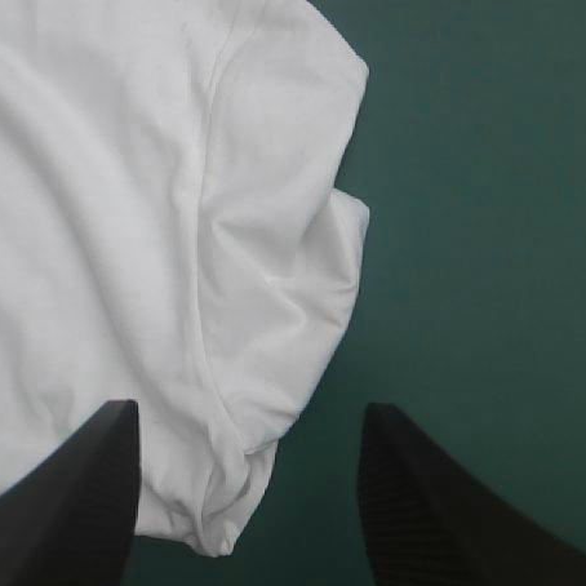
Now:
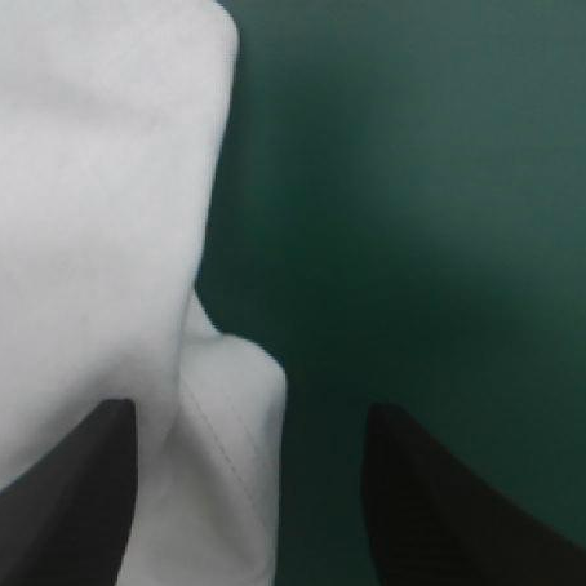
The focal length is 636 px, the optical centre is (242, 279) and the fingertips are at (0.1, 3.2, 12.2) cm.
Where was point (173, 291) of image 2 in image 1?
[336, 151]
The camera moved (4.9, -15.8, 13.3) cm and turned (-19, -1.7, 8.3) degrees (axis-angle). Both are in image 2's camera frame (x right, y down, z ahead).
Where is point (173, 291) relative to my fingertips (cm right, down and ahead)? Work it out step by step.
Match in image 1: (336, 151)
Lens distortion: small
Without the rotation = (336, 151) rotated by (19, 1.7, -8.3) degrees = (331, -111)
Shift in y = -111 - 291 = -402 px
Pixels from centre = -111 - 279 = -390 px
Depth = (focal length * move down - pixels from centre * move ahead) / shift = (636 * (-15.8) - (-390) * 13.3) / (-402) = (-10048.8 - (-5187)) / (-402) = -4861.8 / (-402) = 12.1 cm
Right of the camera = (x - centre x) * depth / focal length = (173 - 242) * 12.1 / 636 = -1.3 cm
Down from the camera = (y - centre y) * depth / focal length = (291 - 279) * 12.1 / 636 = 0.2 cm
From the fingertips = (right, down, depth) - fingertips = (-1.3, 0.2, 12.1) - (0.1, 3.2, 12.2) = (-1.4, -3.0, -0.1) cm
Between the fingers? no
